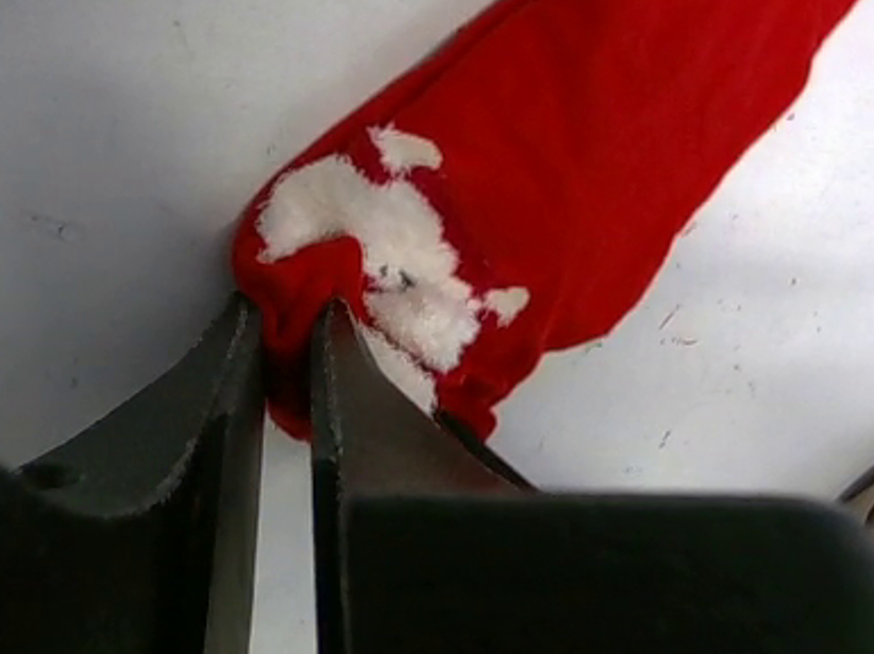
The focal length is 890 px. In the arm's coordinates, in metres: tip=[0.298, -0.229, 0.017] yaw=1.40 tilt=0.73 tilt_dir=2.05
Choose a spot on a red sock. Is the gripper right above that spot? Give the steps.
Red sock: at (496, 207)
Going straight down, the gripper lands at: (265, 290)
Offset right in the picture ≈ 0.043 m
Offset up in the picture ≈ 0.008 m
Picture right, in the arm's axes = (cos(yaw), sin(yaw)) = (cos(1.40), sin(1.40)) = (0.170, 0.985)
Picture up, in the arm's axes = (-sin(yaw), cos(yaw)) = (-0.985, 0.170)
Move = offset right * picture right + offset up * picture up = 0.043 * (0.170, 0.985) + 0.008 * (-0.985, 0.170) = (-0.001, 0.044) m
New position = tip + move = (0.298, -0.229) + (-0.001, 0.044) = (0.297, -0.185) m
Length of the move = sqrt((-0.001)^2 + 0.044^2) = 0.044 m
Lined up (within 0.02 m)? 0.044 >= 0.02, so no
